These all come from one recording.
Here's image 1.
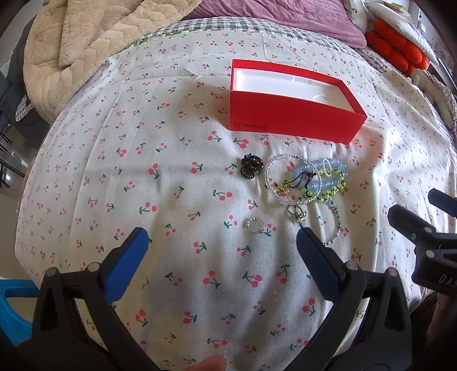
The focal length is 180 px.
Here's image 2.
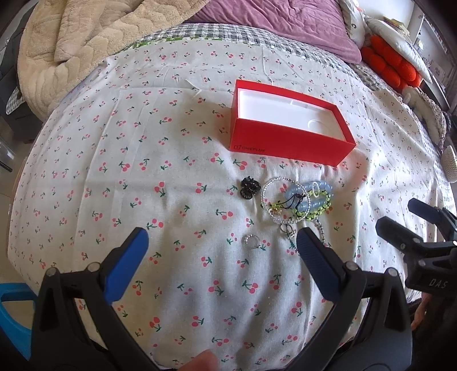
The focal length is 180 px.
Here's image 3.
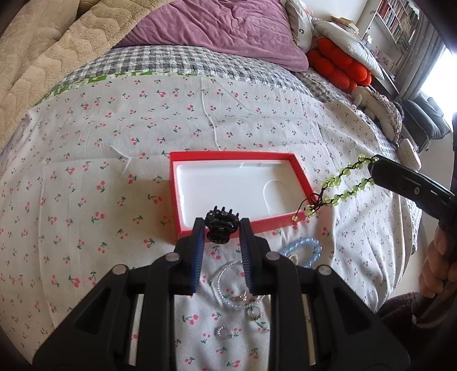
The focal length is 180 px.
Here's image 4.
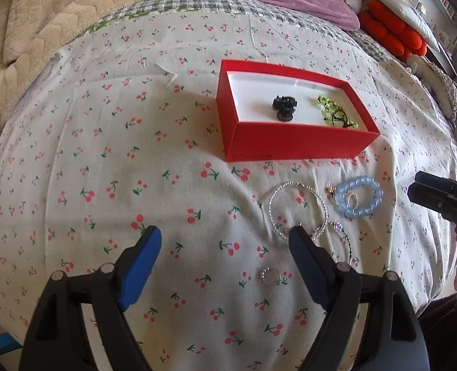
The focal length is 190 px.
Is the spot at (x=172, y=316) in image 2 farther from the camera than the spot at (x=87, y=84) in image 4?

nope

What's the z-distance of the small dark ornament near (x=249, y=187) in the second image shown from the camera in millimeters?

199 mm

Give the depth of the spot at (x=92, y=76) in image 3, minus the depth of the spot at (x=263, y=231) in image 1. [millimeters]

93 mm

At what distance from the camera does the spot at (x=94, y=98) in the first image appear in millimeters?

270 mm

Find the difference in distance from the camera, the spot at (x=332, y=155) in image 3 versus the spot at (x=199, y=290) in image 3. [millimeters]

205 mm

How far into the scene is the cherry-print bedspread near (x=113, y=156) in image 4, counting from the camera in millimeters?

163 mm

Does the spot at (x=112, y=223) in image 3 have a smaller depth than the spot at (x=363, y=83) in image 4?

yep

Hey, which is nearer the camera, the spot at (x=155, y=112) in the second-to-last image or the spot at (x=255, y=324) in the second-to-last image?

the spot at (x=255, y=324) in the second-to-last image

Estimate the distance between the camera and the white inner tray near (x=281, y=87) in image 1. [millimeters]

202 mm

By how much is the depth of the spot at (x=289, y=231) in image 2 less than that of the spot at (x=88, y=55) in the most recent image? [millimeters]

36 mm

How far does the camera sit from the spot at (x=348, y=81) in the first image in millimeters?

270 mm

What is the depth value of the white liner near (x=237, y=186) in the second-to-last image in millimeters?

212 mm

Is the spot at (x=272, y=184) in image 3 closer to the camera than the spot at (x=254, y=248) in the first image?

nope

